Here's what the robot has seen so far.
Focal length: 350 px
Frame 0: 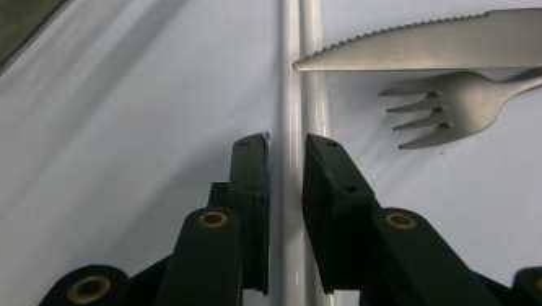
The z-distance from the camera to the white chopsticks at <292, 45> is 12.8cm.
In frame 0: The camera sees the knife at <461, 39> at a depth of 11.5cm.
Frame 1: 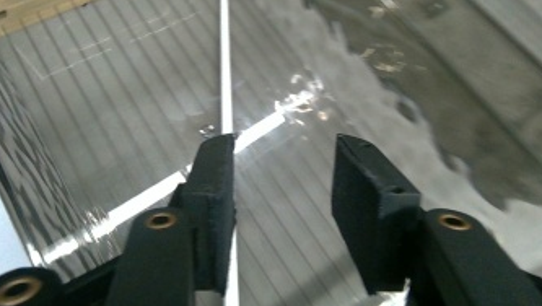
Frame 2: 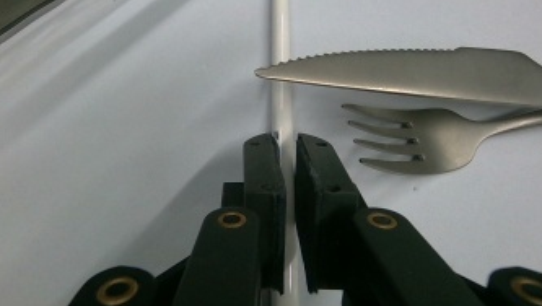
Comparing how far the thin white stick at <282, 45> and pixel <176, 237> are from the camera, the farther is the thin white stick at <282, 45>.
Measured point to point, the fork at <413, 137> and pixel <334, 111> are 2.9cm apart.
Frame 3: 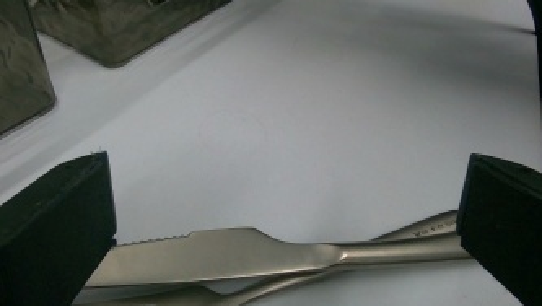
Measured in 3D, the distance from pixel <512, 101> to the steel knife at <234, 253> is 25.6cm.
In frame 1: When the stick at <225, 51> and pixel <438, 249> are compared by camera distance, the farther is the stick at <225, 51>.
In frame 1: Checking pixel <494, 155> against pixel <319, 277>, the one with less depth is pixel <319, 277>.
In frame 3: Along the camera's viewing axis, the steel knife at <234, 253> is 13.9cm out.
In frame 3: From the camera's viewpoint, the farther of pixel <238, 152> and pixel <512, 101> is pixel <512, 101>.
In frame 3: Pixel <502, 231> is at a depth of 7.6cm.
